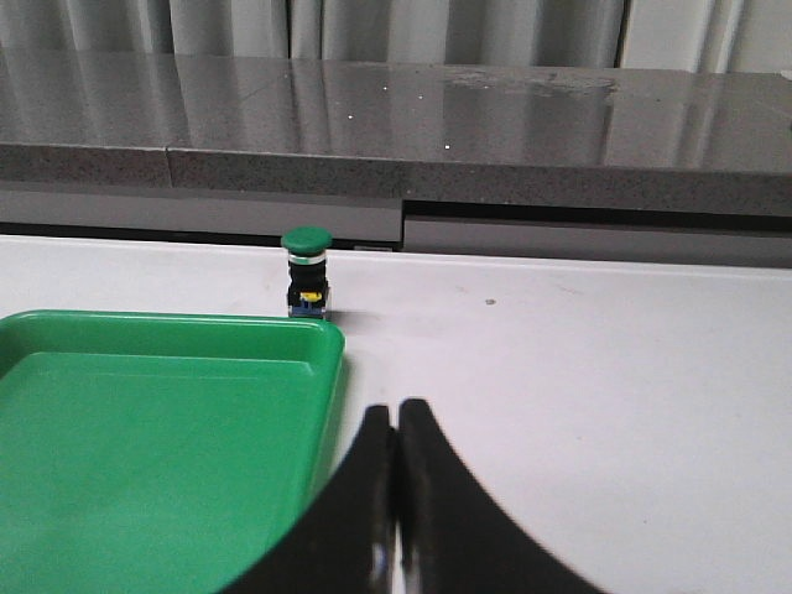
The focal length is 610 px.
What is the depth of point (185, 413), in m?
0.392
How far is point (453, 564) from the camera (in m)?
0.065
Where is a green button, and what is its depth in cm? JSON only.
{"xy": [303, 240], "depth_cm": 44.7}
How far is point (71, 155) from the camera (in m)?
0.584
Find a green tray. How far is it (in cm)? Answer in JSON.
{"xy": [166, 438], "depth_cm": 37.2}
